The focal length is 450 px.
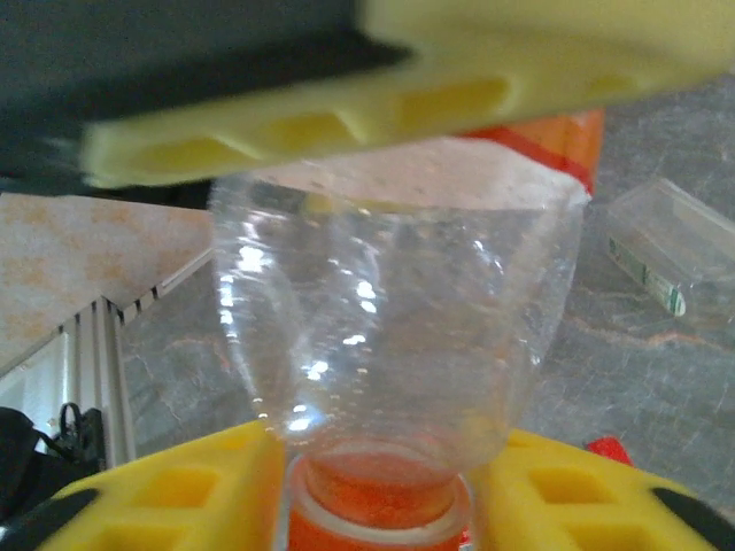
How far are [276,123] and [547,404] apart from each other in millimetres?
330

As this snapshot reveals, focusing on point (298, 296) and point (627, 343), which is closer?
point (298, 296)

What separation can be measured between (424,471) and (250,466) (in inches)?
1.21

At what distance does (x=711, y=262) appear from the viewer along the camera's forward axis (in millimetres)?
330

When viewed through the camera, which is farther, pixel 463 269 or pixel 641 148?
pixel 641 148

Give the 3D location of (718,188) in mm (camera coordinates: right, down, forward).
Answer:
(287, -69, 368)

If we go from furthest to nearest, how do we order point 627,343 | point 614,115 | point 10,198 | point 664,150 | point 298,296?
point 10,198 → point 614,115 → point 664,150 → point 627,343 → point 298,296

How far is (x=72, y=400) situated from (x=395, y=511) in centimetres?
61.7

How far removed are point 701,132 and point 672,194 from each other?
87 millimetres

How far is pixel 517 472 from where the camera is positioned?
0.228 ft

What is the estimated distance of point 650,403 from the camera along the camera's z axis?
0.295 metres

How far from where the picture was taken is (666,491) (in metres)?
0.063

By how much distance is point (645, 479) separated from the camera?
6.6 centimetres

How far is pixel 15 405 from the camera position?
0.593m

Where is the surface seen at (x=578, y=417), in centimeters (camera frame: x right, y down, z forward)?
(14.2, 10.1, 30.8)

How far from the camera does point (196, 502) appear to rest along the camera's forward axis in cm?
6.0

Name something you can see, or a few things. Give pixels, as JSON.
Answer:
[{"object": "clear plastic bottle", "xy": [378, 321]}]

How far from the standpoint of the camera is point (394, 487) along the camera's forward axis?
0.225 ft
